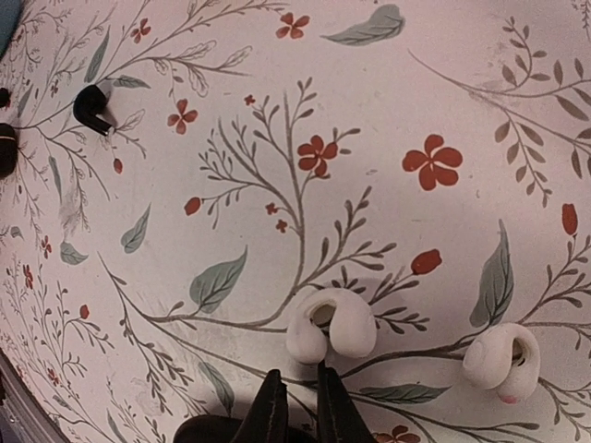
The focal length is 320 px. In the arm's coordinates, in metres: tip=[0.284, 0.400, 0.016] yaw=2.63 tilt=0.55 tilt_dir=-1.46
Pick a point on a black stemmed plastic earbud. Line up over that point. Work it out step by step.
Black stemmed plastic earbud: pixel (90, 101)
Spot straight below the gripper: (301, 380)
Offset right in the image ≈ -0.103 m
Offset up in the image ≈ 0.112 m
Image right, in the arm's axes = (cos(yaw), sin(yaw)) = (cos(2.63), sin(2.63)) = (-0.872, 0.490)
Image up, in the arm's axes = (-sin(yaw), cos(yaw)) = (-0.490, -0.872)
Move = offset right · image right + offset up · image up = -0.103 · (-0.872, 0.490) + 0.112 · (-0.490, -0.872) = (0.035, -0.148) m
New position = tip + move = (0.284, 0.400) + (0.035, -0.148) = (0.319, 0.252) m
Length of the move = √(0.035² + (-0.148)²) = 0.152 m
Already lined up (within 0.02 m)? 0.152 ≥ 0.02, so no
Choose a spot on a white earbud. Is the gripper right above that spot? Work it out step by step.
White earbud: pixel (352, 329)
Spot straight below the gripper: (301, 380)
Offset right in the image ≈ 0.017 m
Offset up in the image ≈ 0.022 m
Image right, in the arm's axes = (cos(yaw), sin(yaw)) = (cos(2.63), sin(2.63)) = (-0.872, 0.490)
Image up, in the arm's axes = (-sin(yaw), cos(yaw)) = (-0.490, -0.872)
Move = offset right · image right + offset up · image up = 0.017 · (-0.872, 0.490) + 0.022 · (-0.490, -0.872) = (-0.026, -0.011) m
New position = tip + move = (0.284, 0.400) + (-0.026, -0.011) = (0.258, 0.389) m
Length of the move = √((-0.026)² + (-0.011)²) = 0.028 m
Lined up (within 0.02 m)? 0.028 ≥ 0.02, so no
